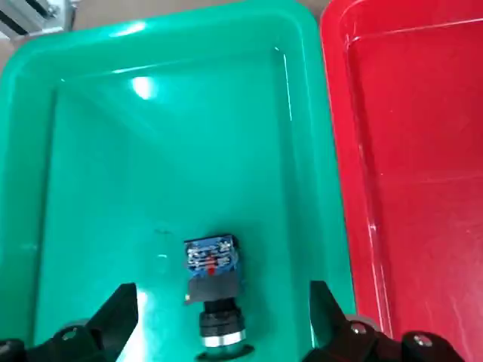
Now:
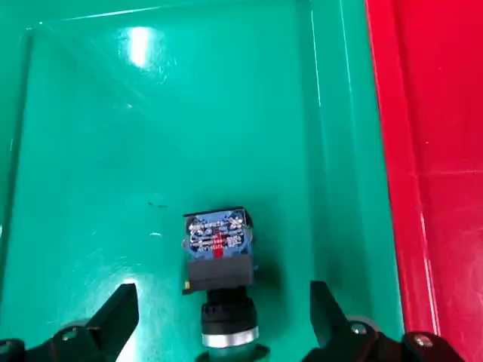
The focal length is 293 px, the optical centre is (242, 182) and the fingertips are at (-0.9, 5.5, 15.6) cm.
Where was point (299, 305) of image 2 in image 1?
[280, 312]
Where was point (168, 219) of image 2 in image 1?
[172, 243]
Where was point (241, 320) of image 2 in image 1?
[231, 325]
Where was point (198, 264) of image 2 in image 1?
[195, 280]
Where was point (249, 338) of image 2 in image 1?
[238, 339]
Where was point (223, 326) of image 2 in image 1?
[216, 330]
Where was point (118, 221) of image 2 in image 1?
[130, 246]
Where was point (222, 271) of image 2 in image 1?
[214, 286]
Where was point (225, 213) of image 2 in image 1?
[216, 238]
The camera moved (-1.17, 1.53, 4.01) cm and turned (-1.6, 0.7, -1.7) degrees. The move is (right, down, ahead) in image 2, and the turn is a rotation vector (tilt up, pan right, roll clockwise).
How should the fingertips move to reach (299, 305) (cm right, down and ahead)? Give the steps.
In image 1: (280, 312)
Lens distortion: small
With the camera's turn undone = (280, 312) rotated by (1.6, -0.7, 1.7) degrees = (272, 303)
Shift in x = 272 - 299 = -27 px
Pixels from centre = 272 - 242 = 30 px
Depth = (focal length · move right - pixels from centre · move ahead) / shift = (293 · (-1.17) - 30 · 4.01) / (-27) = (-342.81 - 120.3) / (-27) = -463.11 / (-27) = 17.2 cm
Right of the camera = (x - centre x) · depth / focal length = (299 - 242) · 17.2 / 293 = 3.3 cm
Down from the camera = (y - centre y) · depth / focal length = (305 - 182) · 17.2 / 293 = 7.2 cm
From the fingertips = (right, down, depth) - fingertips = (3.3, 7.2, 17.2) - (-0.9, 5.5, 15.6) = (4.2, 1.7, 1.6) cm
Would closing now pinch that exact spot? no
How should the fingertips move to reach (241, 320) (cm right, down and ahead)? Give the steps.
In image 1: (231, 325)
Lens distortion: small, but the point shifts too little to triangulate reliably
Depth ≈ 14.3 cm
Right of the camera = (x - centre x) · depth / focal length = (241 - 242) · 14.3 / 293 = 0.0 cm
Down from the camera = (y - centre y) · depth / focal length = (320 - 182) · 14.3 / 293 = 6.7 cm
From the fingertips = (right, down, depth) - fingertips = (0.0, 6.7, 14.3) - (-0.9, 5.5, 15.6) = (0.9, 1.2, -1.3) cm
Would closing now pinch that exact spot? maybe
